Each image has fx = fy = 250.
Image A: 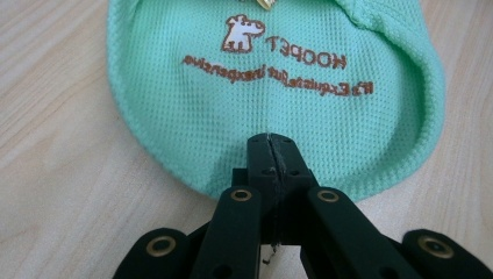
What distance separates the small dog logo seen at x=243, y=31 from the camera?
13.1 centimetres
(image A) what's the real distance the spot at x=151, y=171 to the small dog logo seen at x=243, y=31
8.4 centimetres
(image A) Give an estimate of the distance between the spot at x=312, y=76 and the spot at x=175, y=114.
7.2 centimetres
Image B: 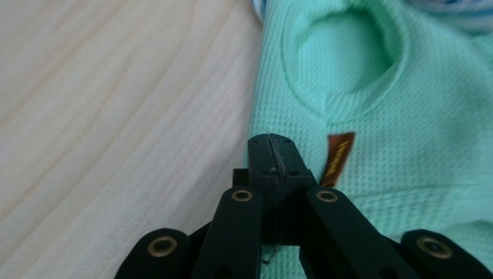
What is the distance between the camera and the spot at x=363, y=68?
12.1 centimetres
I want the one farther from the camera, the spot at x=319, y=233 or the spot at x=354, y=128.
the spot at x=354, y=128
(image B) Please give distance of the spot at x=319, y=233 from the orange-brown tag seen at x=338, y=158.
4.3 centimetres
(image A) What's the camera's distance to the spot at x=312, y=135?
10.0 centimetres
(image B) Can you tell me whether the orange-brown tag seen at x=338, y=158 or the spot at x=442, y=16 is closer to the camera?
the orange-brown tag seen at x=338, y=158
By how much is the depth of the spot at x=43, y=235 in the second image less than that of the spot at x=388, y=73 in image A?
2.2 centimetres
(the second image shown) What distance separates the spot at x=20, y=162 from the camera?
11.7 centimetres
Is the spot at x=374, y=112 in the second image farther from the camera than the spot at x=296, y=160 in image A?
yes
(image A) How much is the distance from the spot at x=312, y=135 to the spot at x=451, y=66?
10.6 centimetres
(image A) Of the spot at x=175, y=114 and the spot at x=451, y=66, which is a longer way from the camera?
the spot at x=451, y=66
